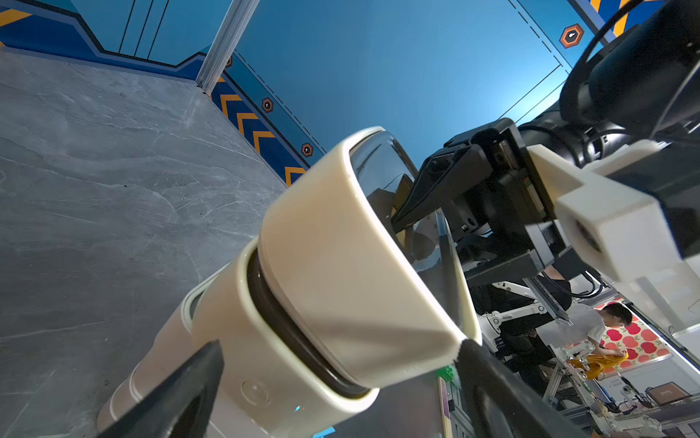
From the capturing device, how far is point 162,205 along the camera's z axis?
0.463 m

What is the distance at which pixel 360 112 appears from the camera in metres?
0.749

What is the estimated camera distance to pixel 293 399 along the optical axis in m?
0.125

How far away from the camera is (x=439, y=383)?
2.456ft

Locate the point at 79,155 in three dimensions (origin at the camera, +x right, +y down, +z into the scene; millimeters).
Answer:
(-441, -93, 411)

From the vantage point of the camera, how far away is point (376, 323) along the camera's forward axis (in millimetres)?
101

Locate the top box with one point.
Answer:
(332, 272)

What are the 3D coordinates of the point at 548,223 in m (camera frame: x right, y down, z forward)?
(0.143, 0.005, 0.170)

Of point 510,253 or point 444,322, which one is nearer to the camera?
point 444,322

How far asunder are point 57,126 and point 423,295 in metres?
0.629

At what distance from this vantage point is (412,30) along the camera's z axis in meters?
0.643

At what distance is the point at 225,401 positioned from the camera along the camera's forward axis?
0.145 m

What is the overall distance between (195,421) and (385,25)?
0.808m

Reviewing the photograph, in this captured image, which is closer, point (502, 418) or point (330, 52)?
point (502, 418)

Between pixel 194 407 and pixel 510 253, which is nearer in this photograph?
pixel 194 407

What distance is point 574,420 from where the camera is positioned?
6.881ft

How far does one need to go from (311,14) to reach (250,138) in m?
0.414

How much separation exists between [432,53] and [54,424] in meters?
0.890
